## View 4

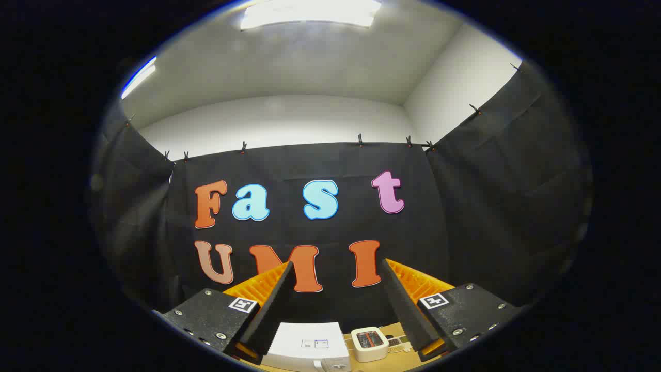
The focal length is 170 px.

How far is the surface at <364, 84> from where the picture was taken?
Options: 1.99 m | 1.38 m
1.99 m
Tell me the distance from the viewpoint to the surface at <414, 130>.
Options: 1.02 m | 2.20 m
2.20 m
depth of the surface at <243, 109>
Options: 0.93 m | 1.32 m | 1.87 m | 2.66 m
1.87 m
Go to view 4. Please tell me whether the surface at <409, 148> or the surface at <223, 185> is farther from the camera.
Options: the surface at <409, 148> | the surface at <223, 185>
the surface at <409, 148>
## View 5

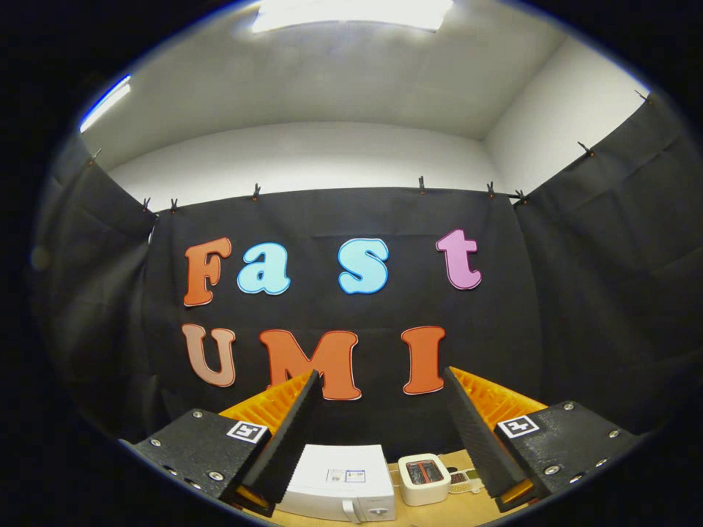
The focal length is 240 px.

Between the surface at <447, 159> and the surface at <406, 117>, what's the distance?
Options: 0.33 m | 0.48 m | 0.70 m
0.70 m
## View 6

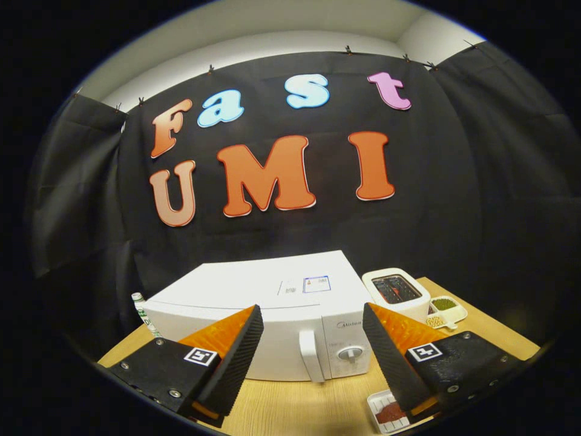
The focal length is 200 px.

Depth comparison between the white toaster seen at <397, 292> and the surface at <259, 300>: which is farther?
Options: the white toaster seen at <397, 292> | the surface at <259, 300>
the white toaster seen at <397, 292>
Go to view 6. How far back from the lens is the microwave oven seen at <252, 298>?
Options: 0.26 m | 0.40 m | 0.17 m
0.26 m
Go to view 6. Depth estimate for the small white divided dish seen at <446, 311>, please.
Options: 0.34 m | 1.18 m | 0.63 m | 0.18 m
0.34 m
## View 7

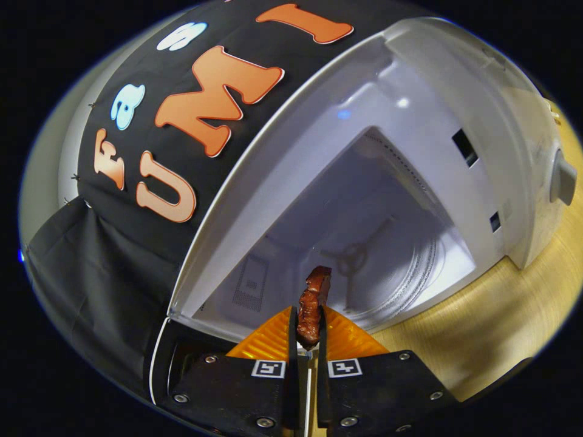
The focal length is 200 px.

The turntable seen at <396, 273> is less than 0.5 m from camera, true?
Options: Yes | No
Yes
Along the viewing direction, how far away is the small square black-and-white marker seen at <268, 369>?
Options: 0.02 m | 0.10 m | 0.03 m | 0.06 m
0.06 m
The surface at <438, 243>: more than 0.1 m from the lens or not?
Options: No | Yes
Yes
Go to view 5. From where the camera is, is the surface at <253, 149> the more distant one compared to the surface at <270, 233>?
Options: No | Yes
Yes
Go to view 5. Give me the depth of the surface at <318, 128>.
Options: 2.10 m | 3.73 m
2.10 m
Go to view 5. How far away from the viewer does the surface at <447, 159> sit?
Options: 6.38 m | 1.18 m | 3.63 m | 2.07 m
2.07 m
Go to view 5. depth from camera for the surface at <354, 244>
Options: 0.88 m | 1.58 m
0.88 m
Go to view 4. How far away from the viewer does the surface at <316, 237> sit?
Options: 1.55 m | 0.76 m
0.76 m
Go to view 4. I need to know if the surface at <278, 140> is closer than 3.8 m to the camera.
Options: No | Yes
Yes
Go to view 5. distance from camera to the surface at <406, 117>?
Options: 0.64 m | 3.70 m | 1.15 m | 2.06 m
2.06 m
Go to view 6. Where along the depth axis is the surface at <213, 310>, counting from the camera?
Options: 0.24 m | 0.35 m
0.24 m
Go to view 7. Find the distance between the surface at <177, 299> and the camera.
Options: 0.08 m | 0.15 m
0.15 m
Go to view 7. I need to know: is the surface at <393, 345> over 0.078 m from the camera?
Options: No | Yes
Yes
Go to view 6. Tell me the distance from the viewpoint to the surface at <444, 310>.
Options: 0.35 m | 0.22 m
0.35 m
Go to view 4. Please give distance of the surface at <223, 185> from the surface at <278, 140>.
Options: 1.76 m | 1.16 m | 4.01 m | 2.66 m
1.16 m
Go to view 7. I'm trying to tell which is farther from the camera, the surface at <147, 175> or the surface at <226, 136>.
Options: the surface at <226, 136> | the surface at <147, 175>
the surface at <147, 175>
